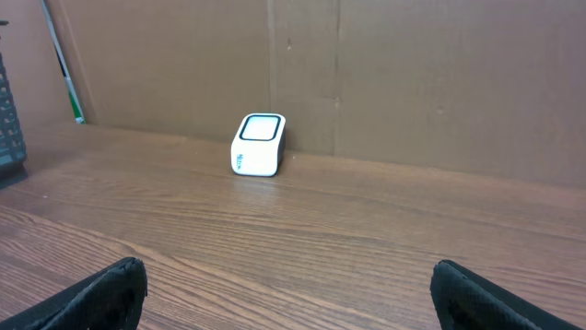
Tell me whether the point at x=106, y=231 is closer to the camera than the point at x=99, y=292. no
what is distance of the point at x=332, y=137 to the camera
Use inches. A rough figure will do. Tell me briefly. The camera is 25 inches from the point at x=332, y=137.
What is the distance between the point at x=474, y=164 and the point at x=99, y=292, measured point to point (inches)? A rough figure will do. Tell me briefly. Approximately 25 inches.
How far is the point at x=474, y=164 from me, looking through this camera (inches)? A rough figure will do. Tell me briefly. I'd say 22 inches.
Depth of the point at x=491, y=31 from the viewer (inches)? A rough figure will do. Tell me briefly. Around 19 inches.
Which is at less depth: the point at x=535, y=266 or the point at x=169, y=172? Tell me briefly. Pretty sure it's the point at x=535, y=266.
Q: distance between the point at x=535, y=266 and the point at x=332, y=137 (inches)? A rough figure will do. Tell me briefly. Roughly 16 inches in a straight line.
